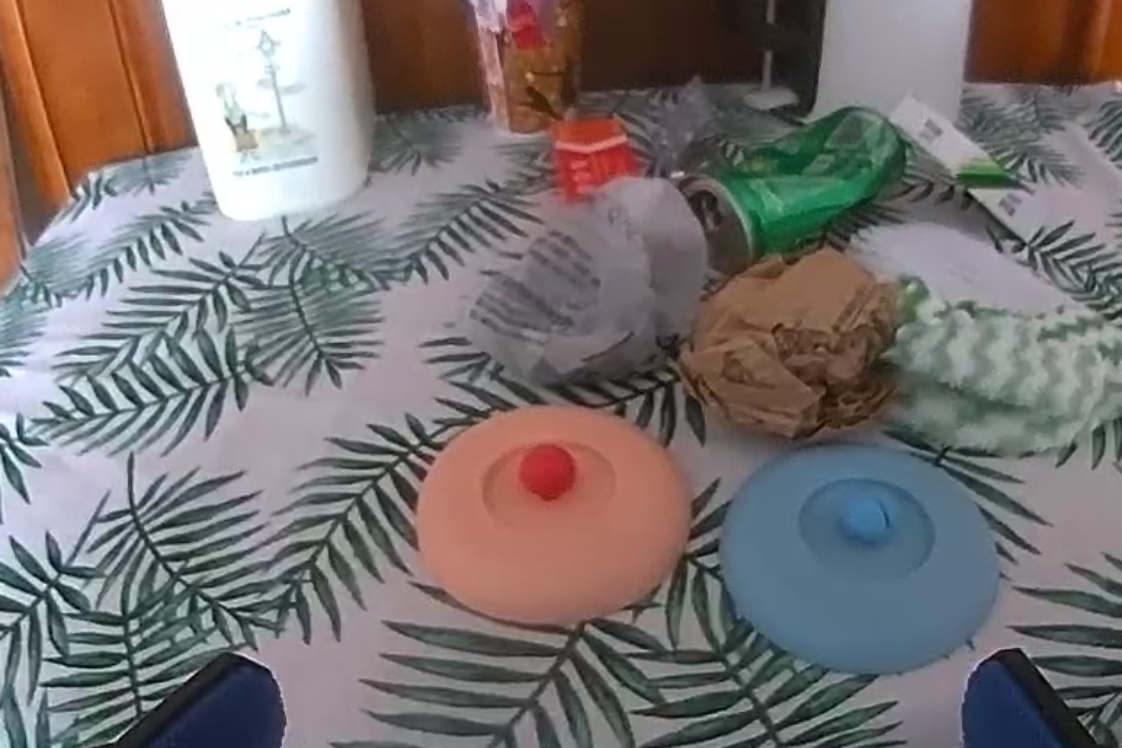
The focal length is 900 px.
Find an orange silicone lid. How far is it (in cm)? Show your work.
Position in the image: (553, 510)
Edge pixels: (416, 516), (689, 516)
Span in pixels = 689 − 416 = 273 px
True span ≈ 9.5 cm
Distance from the camera = focal length × true span ÷ span in pixels = 900 × 9.5 ÷ 273 = 31.3 cm
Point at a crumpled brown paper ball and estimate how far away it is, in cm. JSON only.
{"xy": [795, 342], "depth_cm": 29.5}
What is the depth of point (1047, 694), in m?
0.09
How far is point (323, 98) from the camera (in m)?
0.46
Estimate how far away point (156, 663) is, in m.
0.27
